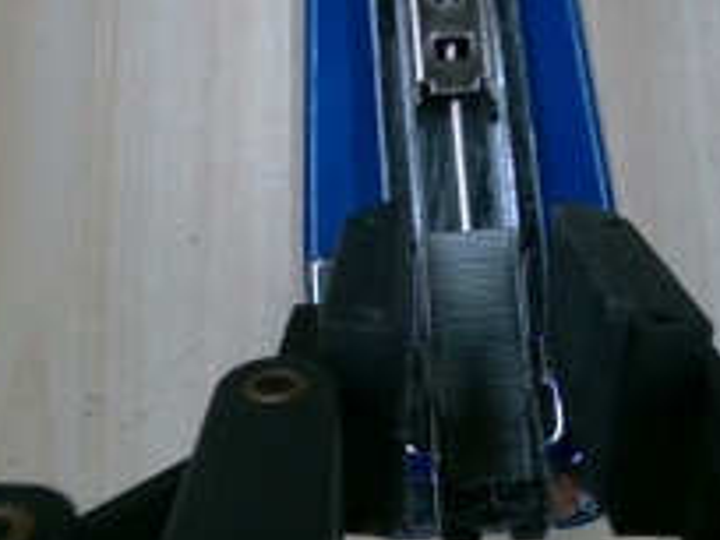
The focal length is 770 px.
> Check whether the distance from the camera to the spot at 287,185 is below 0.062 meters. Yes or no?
no
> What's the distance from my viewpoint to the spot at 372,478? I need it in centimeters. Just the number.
7.5
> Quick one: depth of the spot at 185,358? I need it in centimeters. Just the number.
15.0
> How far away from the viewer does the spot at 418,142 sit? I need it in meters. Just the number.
0.128
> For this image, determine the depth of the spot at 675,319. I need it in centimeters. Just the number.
6.9
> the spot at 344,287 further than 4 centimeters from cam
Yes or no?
yes
